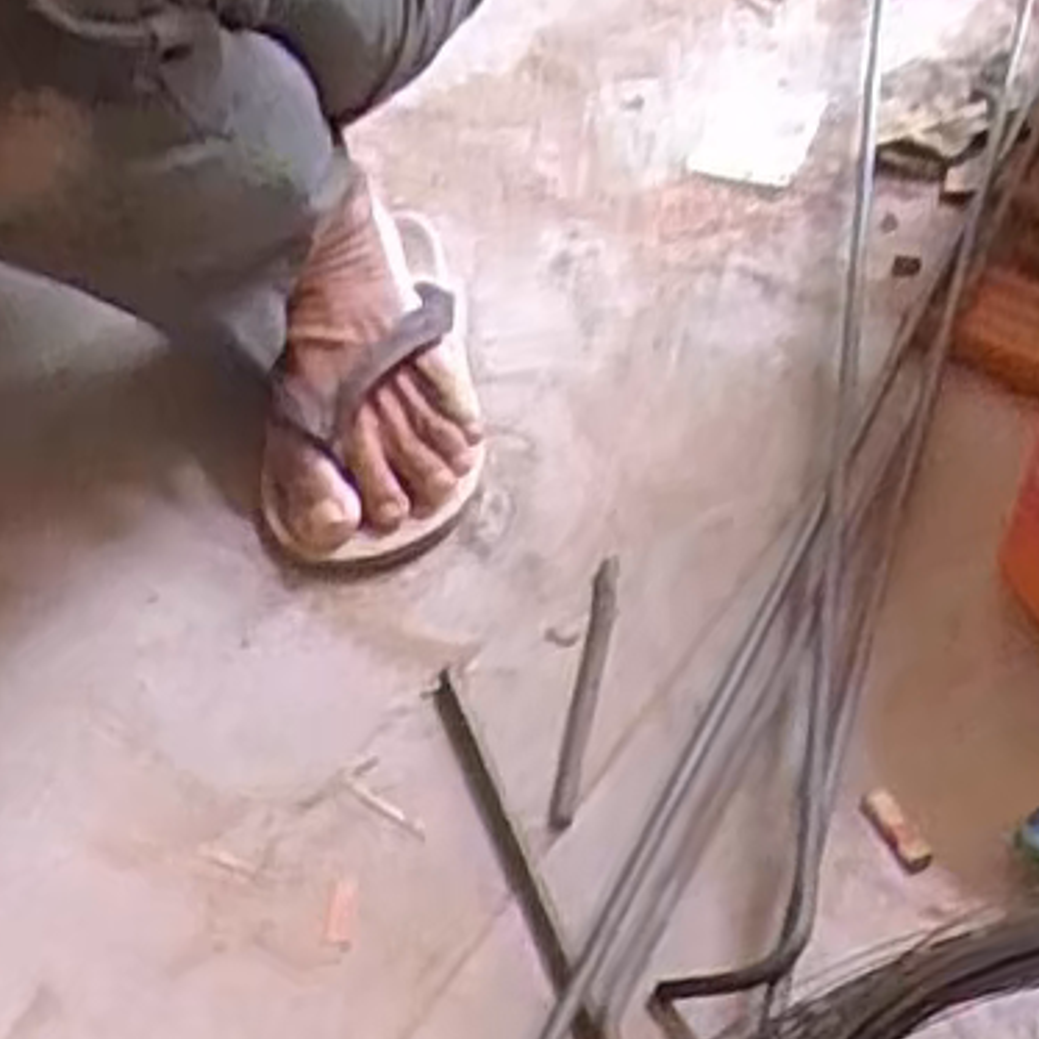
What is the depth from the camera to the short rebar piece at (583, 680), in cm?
70.1
